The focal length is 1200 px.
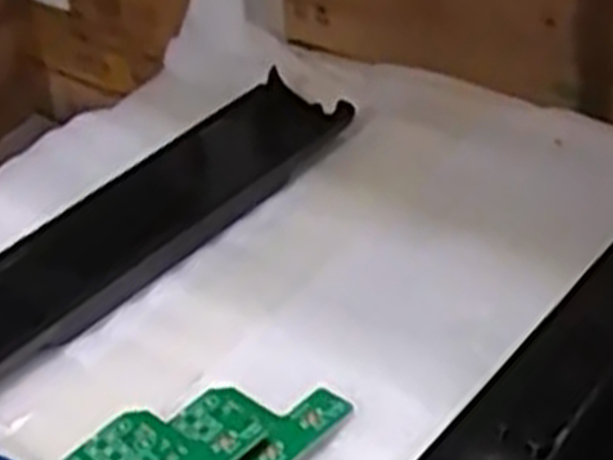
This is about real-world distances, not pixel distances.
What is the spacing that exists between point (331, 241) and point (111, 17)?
4.406 ft

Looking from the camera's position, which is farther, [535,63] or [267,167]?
[535,63]

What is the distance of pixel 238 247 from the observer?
1.844 ft

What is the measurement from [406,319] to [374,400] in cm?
4.7

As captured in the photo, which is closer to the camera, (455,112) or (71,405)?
(71,405)

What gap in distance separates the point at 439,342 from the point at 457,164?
129mm

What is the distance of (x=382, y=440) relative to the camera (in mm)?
455

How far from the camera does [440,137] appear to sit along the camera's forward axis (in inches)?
24.18

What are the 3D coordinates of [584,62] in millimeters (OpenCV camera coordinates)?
(319, -193, 1392)

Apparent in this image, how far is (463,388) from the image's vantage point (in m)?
0.468

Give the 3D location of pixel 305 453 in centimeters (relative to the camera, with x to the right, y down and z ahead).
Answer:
(0.0, 8.4, 45.4)

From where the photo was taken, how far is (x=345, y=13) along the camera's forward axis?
1.595 m

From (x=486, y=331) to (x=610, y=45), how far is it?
36.47 inches

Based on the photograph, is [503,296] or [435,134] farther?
[435,134]

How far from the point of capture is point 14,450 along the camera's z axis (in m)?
0.484

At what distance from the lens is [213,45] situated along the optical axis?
683 mm

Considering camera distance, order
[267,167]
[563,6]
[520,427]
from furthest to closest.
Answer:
[563,6]
[267,167]
[520,427]

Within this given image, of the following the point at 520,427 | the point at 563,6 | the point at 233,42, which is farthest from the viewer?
the point at 563,6

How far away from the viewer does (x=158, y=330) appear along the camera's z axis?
1.700 ft

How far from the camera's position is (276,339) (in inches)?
20.02

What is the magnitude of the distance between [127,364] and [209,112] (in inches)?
6.95

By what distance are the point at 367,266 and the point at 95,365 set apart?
128mm

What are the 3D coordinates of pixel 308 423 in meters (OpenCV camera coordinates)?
(0.001, 0.075, 0.463)
